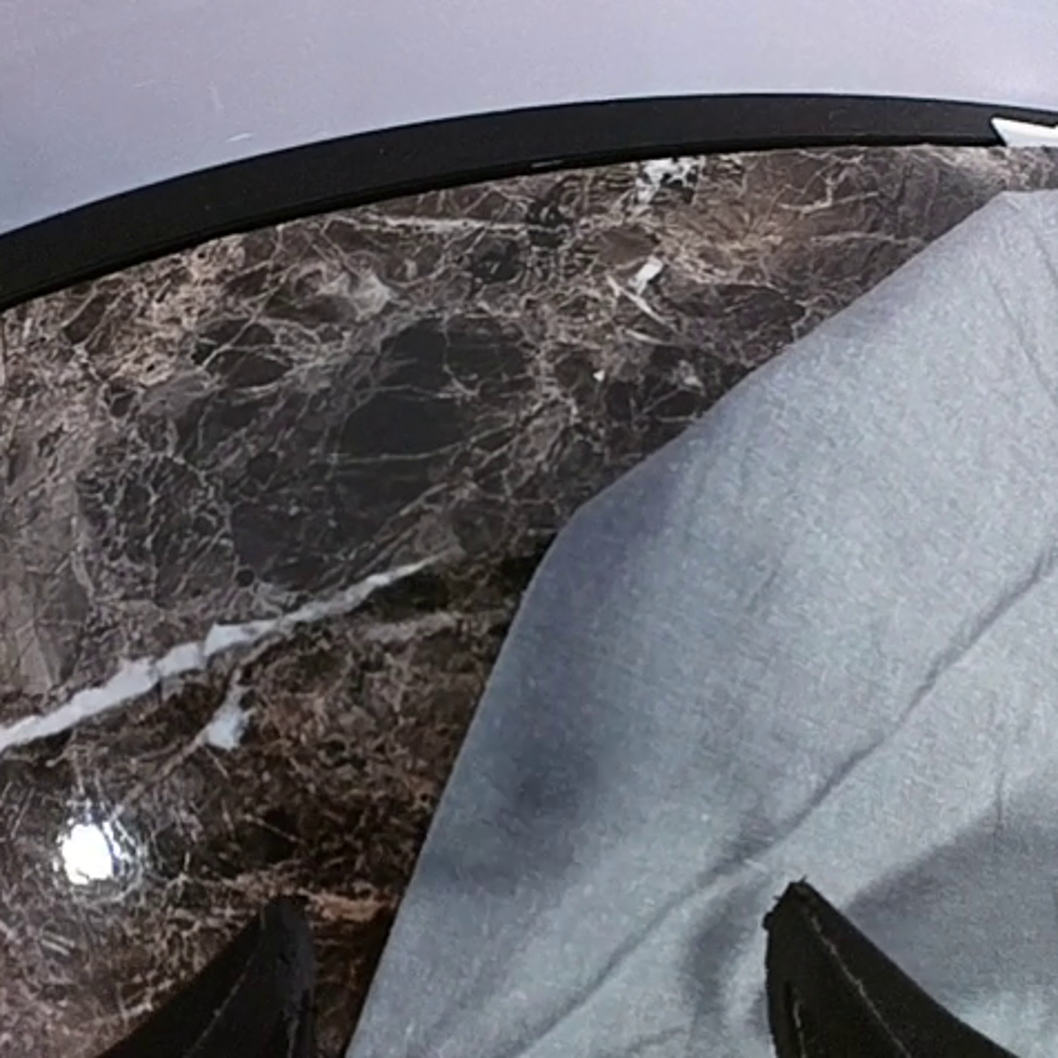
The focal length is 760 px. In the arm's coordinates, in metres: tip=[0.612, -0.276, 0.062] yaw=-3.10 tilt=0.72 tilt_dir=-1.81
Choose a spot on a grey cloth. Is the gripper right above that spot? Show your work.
Grey cloth: at (807, 652)
Spot straight below the gripper: (497, 886)
Offset right in the image ≈ 0.063 m
Offset up in the image ≈ 0.040 m
Image right, in the arm's axes = (cos(yaw), sin(yaw)) = (cos(-3.10), sin(-3.10)) = (-0.999, -0.042)
Image up, in the arm's axes = (-sin(yaw), cos(yaw)) = (0.042, -0.999)
Move = offset right · image right + offset up · image up = 0.063 · (-0.999, -0.042) + 0.040 · (0.042, -0.999) = (-0.061, -0.043) m
Goal = tip + move = (0.612, -0.276) + (-0.061, -0.043) = (0.551, -0.319) m
Length of the move = √((-0.061)² + (-0.043)²) = 0.075 m
Lined up (within 0.02 m)? 0.075 ≥ 0.02, so no
